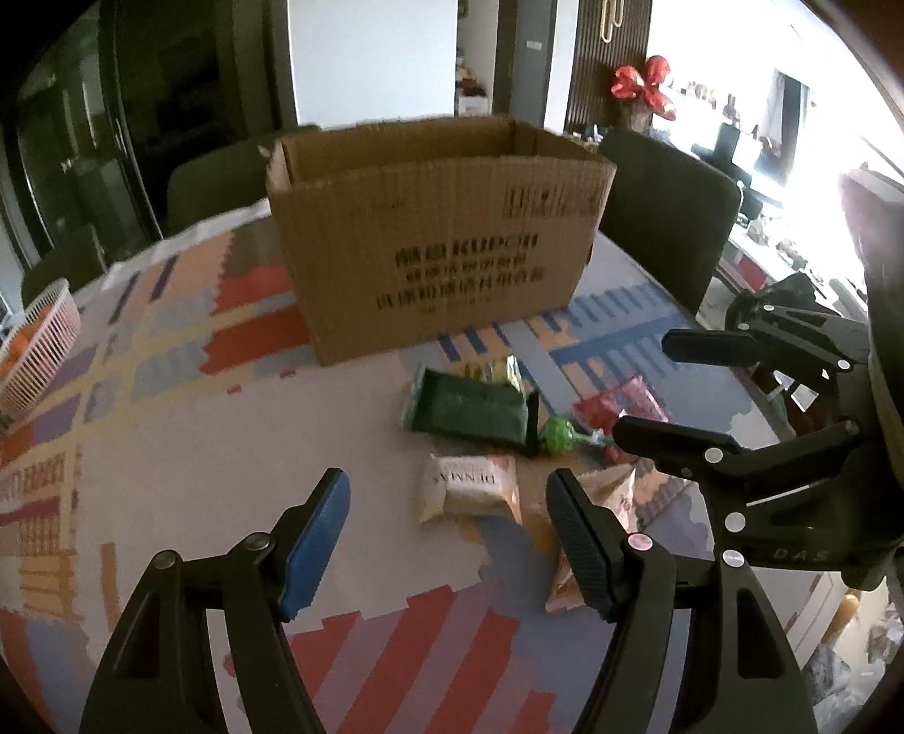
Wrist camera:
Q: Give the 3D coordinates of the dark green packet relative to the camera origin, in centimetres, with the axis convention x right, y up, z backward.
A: [0.2, -1.4, -22.2]
